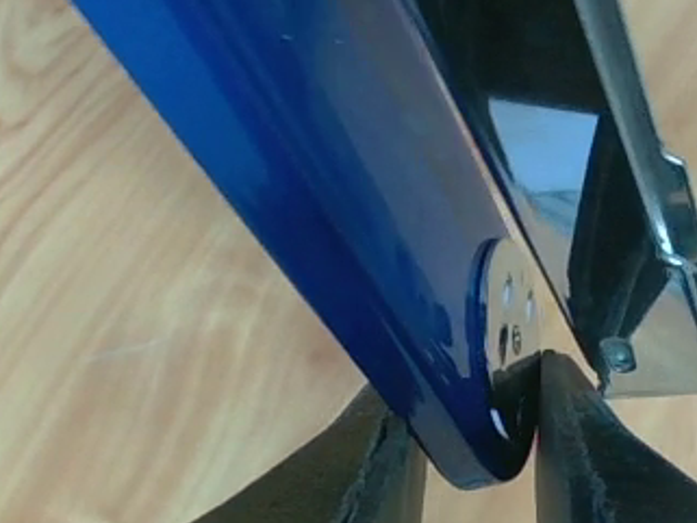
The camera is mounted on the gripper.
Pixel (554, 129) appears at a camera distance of 5 in.
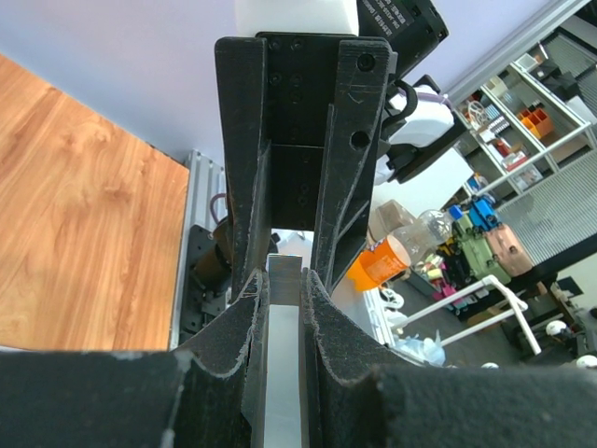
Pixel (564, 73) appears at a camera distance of 180 in.
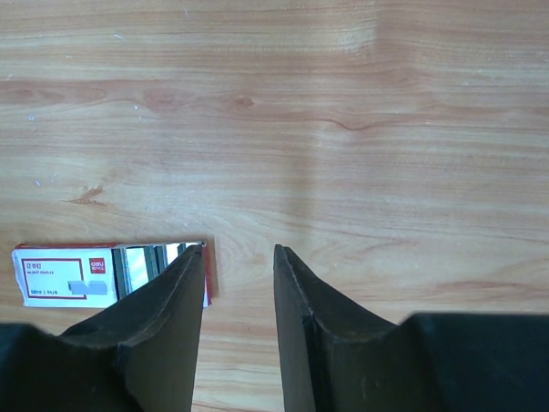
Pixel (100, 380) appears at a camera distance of 2 in.
